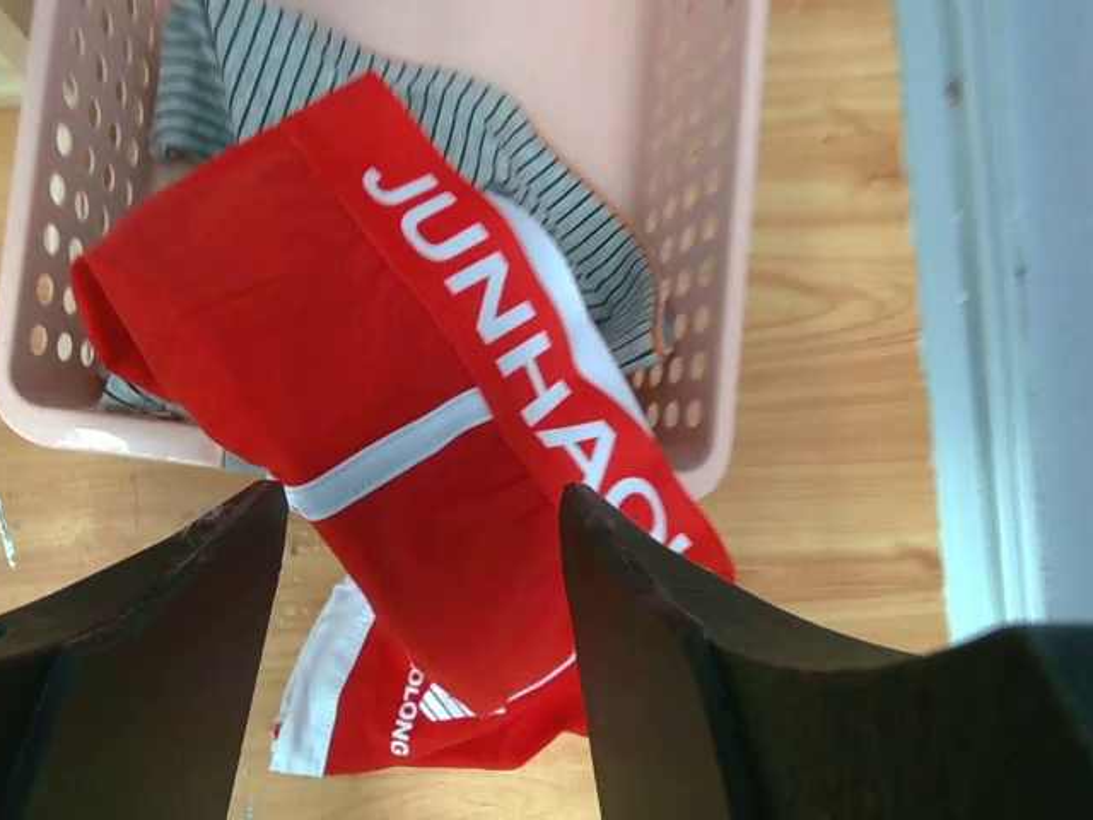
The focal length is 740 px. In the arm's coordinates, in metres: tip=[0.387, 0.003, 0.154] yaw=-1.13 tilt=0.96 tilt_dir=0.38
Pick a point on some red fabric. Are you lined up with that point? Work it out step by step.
Red fabric: at (274, 311)
Where the gripper would land, going straight down: (415, 496)
Error right in the image ≈ -0.035 m
Error up in the image ≈ 0.044 m
Image right, in the arm's axes = (cos(yaw), sin(yaw)) = (cos(-1.13), sin(-1.13)) = (0.427, -0.904)
Image up, in the arm's axes = (-sin(yaw), cos(yaw)) = (0.904, 0.427)
Move = error right × image right + error up × image up = -0.035 × (0.427, -0.904) + 0.044 × (0.904, 0.427) = (0.025, 0.050) m
Target = tip + move = (0.387, 0.003) + (0.025, 0.050) = (0.412, 0.053) m
Distance to move = √(0.025² + 0.050²) = 0.056 m
Lined up (within 0.02 m)? 0.056 ≥ 0.02, so no
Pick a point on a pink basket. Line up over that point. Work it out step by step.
Pink basket: at (636, 81)
Where the gripper would land, going straight down: (415, 496)
Error right in the image ≈ 0.092 m
Error up in the image ≈ 0.165 m
Image right, in the arm's axes = (cos(yaw), sin(yaw)) = (cos(-1.13), sin(-1.13)) = (0.427, -0.904)
Image up, in the arm's axes = (-sin(yaw), cos(yaw)) = (0.904, 0.427)
Move = error right × image right + error up × image up = 0.092 × (0.427, -0.904) + 0.165 × (0.904, 0.427) = (0.188, -0.013) m
Target = tip + move = (0.387, 0.003) + (0.188, -0.013) = (0.575, -0.010) m
Distance to move = √(0.188² + (-0.013)²) = 0.188 m
Lined up before moving (within 0.02 m)? 0.188 ≥ 0.02, so no
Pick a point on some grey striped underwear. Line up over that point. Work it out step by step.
Grey striped underwear: at (253, 58)
Where the gripper would land, going straight down: (415, 496)
Error right in the image ≈ -0.054 m
Error up in the image ≈ 0.144 m
Image right, in the arm's axes = (cos(yaw), sin(yaw)) = (cos(-1.13), sin(-1.13)) = (0.427, -0.904)
Image up, in the arm's axes = (-sin(yaw), cos(yaw)) = (0.904, 0.427)
Move = error right × image right + error up × image up = -0.054 × (0.427, -0.904) + 0.144 × (0.904, 0.427) = (0.107, 0.110) m
Target = tip + move = (0.387, 0.003) + (0.107, 0.110) = (0.494, 0.113) m
Distance to move = √(0.107² + 0.110²) = 0.153 m
Lined up before moving (within 0.02 m)? 0.153 ≥ 0.02, so no
